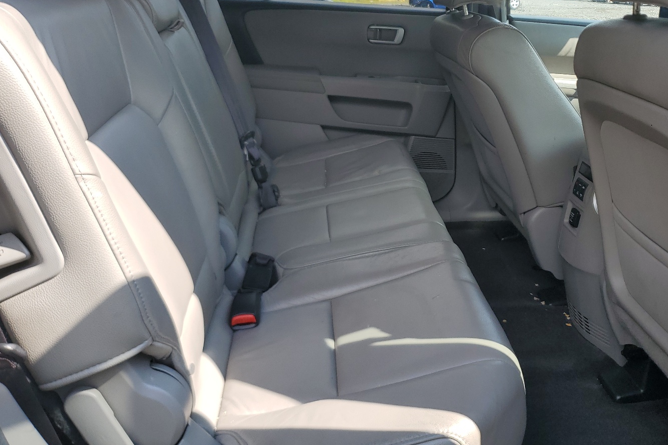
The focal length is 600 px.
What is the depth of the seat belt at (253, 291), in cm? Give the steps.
Edges: (268, 255), (239, 329)
Physical span ≈ 13.1 cm
Apparent span = √((268 - 239)² + (329 - 255)²) = 79 px
Depth = focal length · physical span / apparent span = 600 · 13.1 / 79 = 99.5 cm
